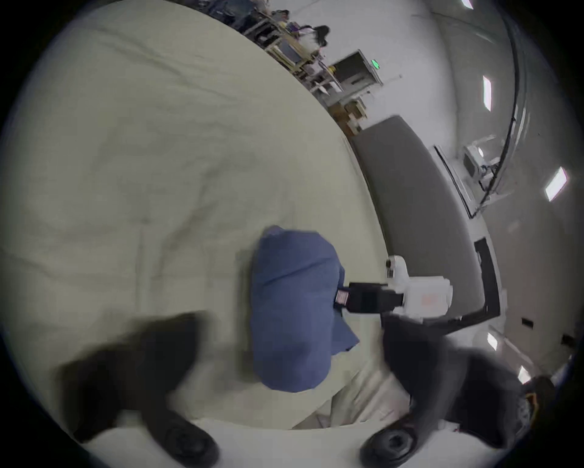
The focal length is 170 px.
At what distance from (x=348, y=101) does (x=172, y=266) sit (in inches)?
271.89

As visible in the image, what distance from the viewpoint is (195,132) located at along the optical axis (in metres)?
0.18

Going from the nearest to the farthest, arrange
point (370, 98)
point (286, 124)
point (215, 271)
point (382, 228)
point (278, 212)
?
point (215, 271) < point (278, 212) < point (286, 124) < point (382, 228) < point (370, 98)

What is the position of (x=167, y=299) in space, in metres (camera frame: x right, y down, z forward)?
(-0.107, 0.056, 0.116)

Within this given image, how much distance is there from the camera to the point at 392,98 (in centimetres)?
441.6

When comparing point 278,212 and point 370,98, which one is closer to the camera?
point 278,212

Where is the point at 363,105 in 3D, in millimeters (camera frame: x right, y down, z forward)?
(2575, -4677, 4786)

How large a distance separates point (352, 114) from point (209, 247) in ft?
20.27

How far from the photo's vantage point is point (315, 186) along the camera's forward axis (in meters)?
0.41

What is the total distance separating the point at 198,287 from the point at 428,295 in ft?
0.94

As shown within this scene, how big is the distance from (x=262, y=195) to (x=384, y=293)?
0.22 meters

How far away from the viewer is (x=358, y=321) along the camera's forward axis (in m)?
0.36

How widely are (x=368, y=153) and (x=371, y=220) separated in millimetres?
652

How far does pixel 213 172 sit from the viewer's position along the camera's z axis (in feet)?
0.63

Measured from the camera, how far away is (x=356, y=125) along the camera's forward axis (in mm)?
4595

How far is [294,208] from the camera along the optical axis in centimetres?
30.2

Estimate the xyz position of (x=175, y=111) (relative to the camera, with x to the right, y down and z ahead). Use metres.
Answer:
(-0.159, -0.167, 0.159)

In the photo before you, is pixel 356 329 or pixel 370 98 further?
pixel 370 98

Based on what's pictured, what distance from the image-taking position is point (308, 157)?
1.429ft

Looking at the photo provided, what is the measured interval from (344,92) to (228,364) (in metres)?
7.29

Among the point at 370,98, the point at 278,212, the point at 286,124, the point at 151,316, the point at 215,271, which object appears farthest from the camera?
the point at 370,98

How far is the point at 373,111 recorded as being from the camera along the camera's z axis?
16.620 feet

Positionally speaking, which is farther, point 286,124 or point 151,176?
point 286,124
